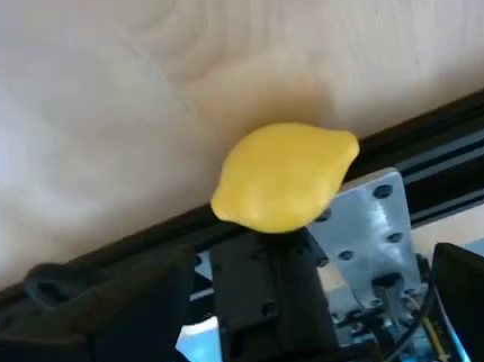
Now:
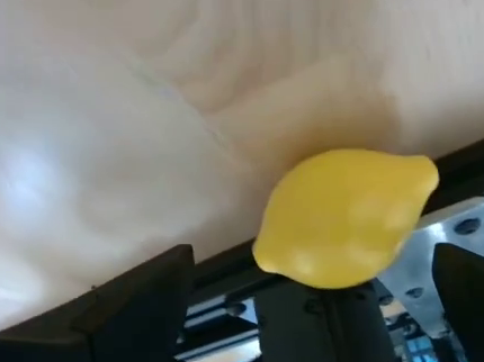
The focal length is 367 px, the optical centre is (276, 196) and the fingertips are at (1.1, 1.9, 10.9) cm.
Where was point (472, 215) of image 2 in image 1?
[385, 181]
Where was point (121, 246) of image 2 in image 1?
[88, 208]
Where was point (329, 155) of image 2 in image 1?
[277, 125]
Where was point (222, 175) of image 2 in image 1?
[188, 142]
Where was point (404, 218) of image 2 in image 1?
[330, 178]
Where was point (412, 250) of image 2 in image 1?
[341, 213]
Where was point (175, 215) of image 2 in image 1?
[142, 178]
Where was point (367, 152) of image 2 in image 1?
[306, 123]
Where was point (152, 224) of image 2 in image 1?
[122, 185]
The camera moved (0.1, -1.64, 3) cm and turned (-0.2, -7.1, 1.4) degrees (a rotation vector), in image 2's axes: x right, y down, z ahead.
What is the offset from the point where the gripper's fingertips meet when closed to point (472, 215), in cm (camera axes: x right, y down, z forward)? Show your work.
In image 1: (385, 181)
Lens distortion: small
Corrected for the turn = (385, 181) rotated by (0.2, 7.1, -1.4) degrees = (436, 176)
Parallax in y = 176 - 215 = -39 px
Pixels from centre = 176 - 196 = -20 px
Depth = (focal length * move down - pixels from centre * move ahead) / parallax = (367 * (-1.64) - (-20) * 3) / (-39) = (-601.88 - (-60)) / (-39) = -541.88 / (-39) = 13.9 cm
Right of the camera = (x - centre x) * depth / focal length = (472 - 276) * 13.9 / 367 = 7.4 cm
Down from the camera = (y - centre y) * depth / focal length = (215 - 196) * 13.9 / 367 = 0.7 cm
From the fingertips = (right, down, depth) - fingertips = (7.4, 0.7, 13.9) - (1.1, 1.9, 10.9) = (6.3, -1.2, 3.0) cm
Would closing now pinch that exact spot? no
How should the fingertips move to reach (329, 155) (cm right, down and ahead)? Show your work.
In image 1: (277, 125)
Lens distortion: small
Corrected for the turn = (277, 125) rotated by (0.2, 7.1, -1.4) degrees = (321, 123)
Parallax in y = 123 - 155 = -32 px
Pixels from centre = 123 - 196 = -73 px
Depth = (focal length * move down - pixels from centre * move ahead) / parallax = (367 * (-1.64) - (-73) * 3) / (-32) = (-601.88 - (-219)) / (-32) = -382.88 / (-32) = 12.0 cm
Right of the camera = (x - centre x) * depth / focal length = (329 - 276) * 12.0 / 367 = 1.7 cm
Down from the camera = (y - centre y) * depth / focal length = (155 - 196) * 12.0 / 367 = -1.3 cm
From the fingertips = (right, down, depth) - fingertips = (1.7, -1.3, 12.0) - (1.1, 1.9, 10.9) = (0.6, -3.2, 1.1) cm
Would closing now pinch that exact spot? no
